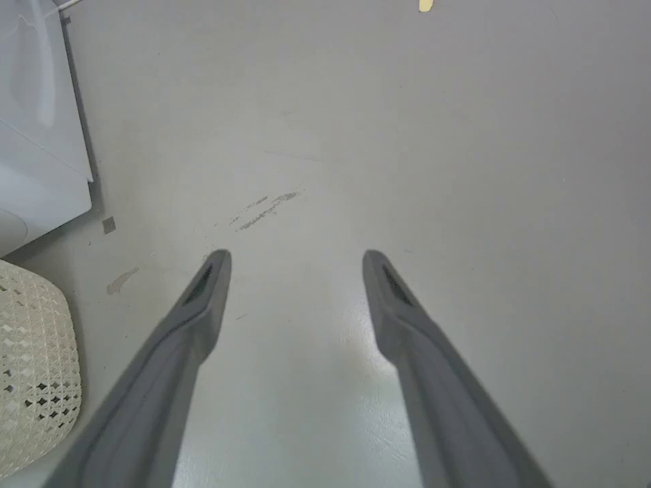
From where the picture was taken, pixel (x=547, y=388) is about 12 inches away.
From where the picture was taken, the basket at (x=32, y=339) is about 10 inches away.
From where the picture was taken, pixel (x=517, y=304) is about 13 inches away.
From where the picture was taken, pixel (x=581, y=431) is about 11 inches away.
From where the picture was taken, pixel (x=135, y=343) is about 13 inches away.
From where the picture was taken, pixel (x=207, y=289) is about 3 inches away.
